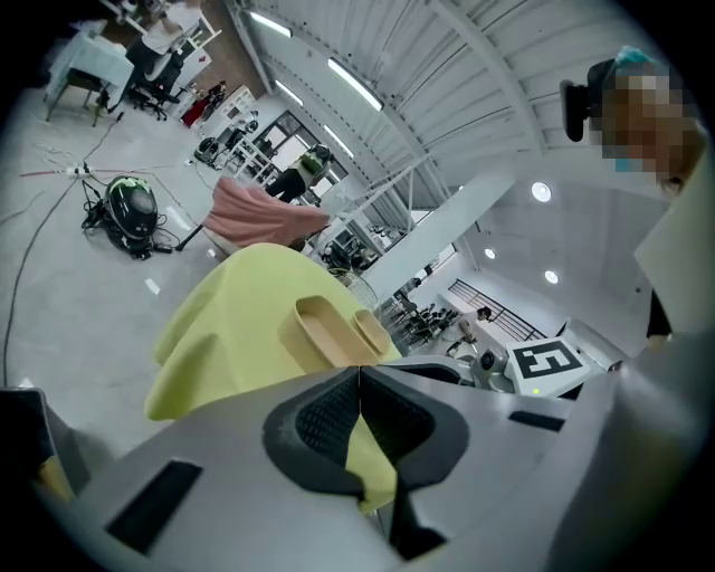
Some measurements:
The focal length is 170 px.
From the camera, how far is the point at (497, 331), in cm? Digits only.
492.9
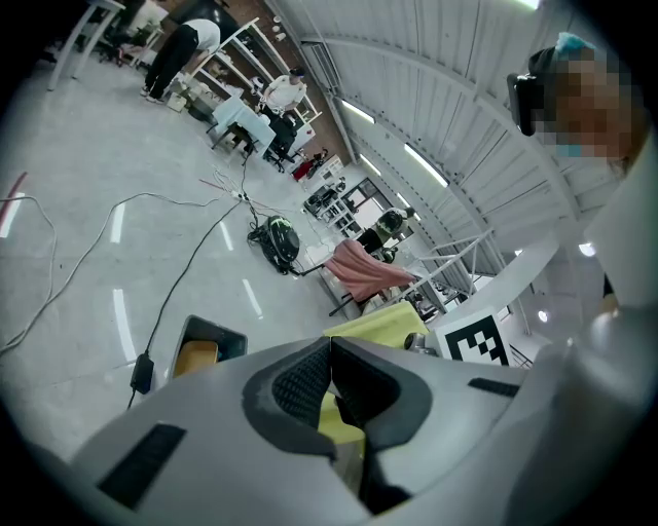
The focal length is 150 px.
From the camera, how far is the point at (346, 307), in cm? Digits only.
197.2
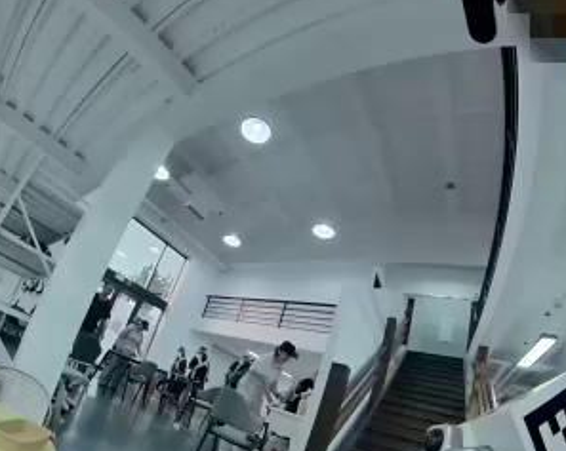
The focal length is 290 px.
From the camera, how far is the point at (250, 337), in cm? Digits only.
685.6
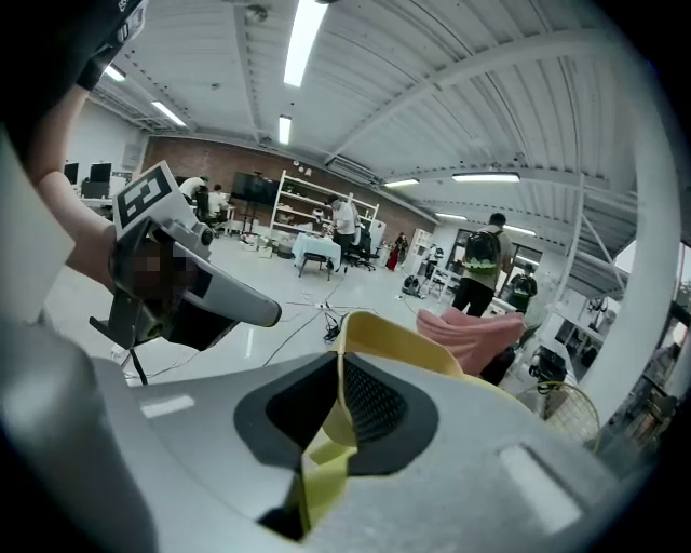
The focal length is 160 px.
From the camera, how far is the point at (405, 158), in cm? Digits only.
303.4
